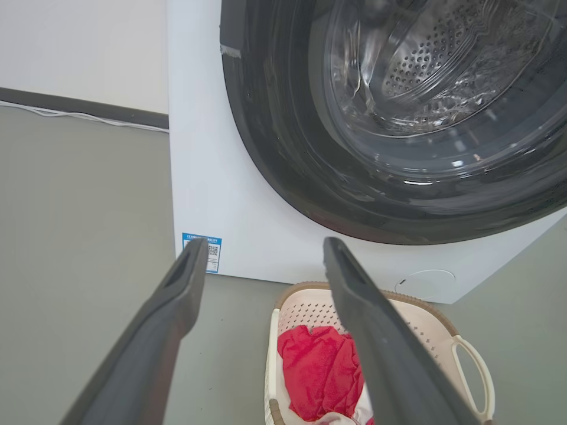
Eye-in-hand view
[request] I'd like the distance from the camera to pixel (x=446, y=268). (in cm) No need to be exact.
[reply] That's 60 cm.
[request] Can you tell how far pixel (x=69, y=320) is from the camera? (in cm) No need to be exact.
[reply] 50 cm or so.
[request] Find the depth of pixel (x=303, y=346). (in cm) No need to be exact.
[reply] I'd estimate 54 cm.
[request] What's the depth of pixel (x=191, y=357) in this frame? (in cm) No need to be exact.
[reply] About 51 cm.
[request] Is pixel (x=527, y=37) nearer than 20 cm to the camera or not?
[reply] no
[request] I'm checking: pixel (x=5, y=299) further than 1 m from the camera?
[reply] no
